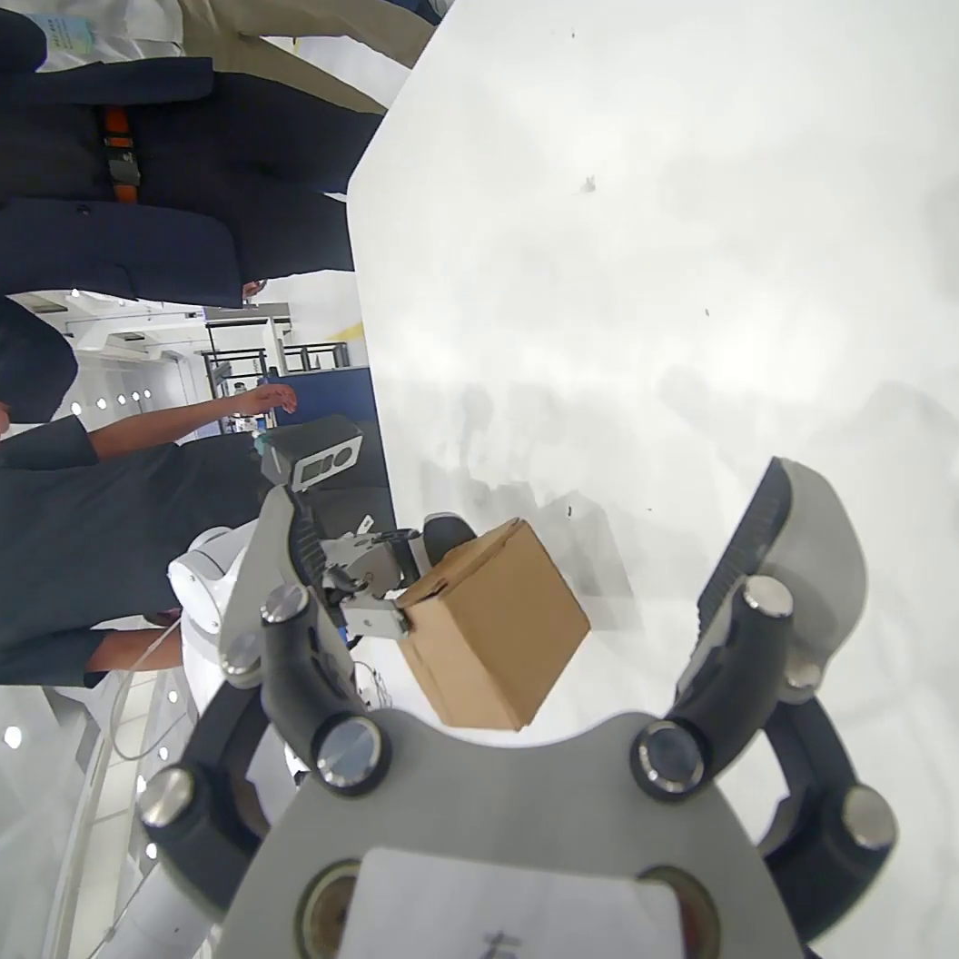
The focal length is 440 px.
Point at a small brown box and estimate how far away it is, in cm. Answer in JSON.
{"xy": [497, 620], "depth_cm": 24.2}
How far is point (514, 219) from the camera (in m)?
0.30
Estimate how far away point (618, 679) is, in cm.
30.4
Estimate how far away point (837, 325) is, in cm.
15.8
